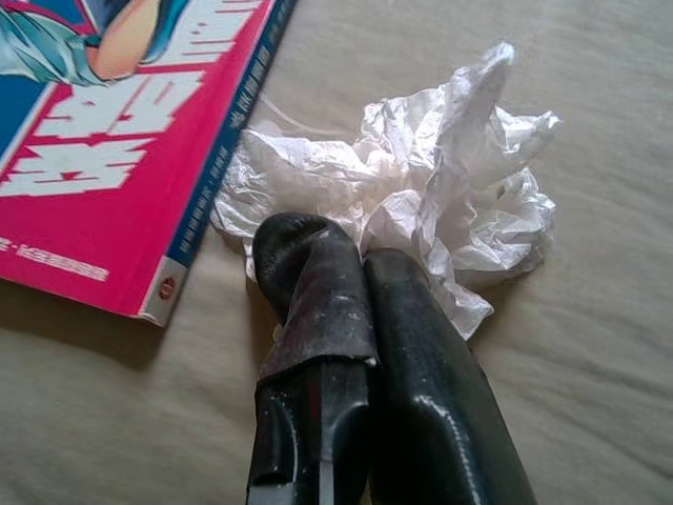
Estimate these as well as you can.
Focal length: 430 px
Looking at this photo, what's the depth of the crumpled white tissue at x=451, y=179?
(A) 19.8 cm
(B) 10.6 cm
(B)

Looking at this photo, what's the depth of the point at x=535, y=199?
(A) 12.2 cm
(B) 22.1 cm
(A)

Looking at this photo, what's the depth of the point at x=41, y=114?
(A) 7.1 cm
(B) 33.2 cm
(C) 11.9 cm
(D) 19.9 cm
(C)

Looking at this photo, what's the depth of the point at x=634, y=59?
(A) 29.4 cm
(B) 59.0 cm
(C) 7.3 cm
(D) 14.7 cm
(D)

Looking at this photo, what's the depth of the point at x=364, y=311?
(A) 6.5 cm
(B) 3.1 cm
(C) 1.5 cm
(A)

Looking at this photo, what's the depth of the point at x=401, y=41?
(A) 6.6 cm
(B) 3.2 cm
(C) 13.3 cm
(C)

